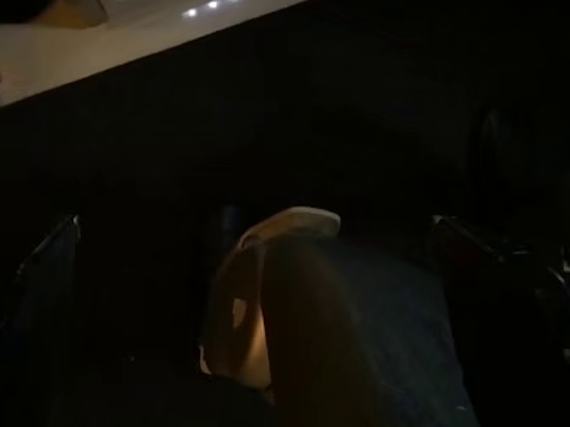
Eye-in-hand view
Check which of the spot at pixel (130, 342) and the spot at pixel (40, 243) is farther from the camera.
the spot at pixel (130, 342)
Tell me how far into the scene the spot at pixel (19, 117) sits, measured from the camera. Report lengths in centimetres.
60.8 centimetres
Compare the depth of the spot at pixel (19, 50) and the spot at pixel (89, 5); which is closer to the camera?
the spot at pixel (89, 5)
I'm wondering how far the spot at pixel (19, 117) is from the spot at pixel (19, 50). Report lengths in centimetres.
7.0 centimetres
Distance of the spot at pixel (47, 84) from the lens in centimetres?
60.8 centimetres
